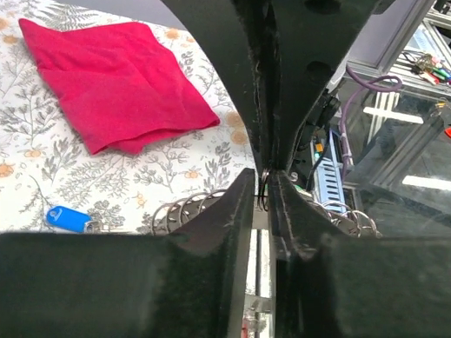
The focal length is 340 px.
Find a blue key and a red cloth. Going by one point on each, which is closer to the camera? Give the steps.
Blue key: at (61, 216), depth ≈ 37.9 cm
Red cloth: at (124, 94), depth ≈ 50.8 cm
Compare the depths: 37.9 < 50.8
Closer: blue key
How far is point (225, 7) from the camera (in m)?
0.072
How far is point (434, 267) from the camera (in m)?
0.031
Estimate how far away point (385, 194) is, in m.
0.551
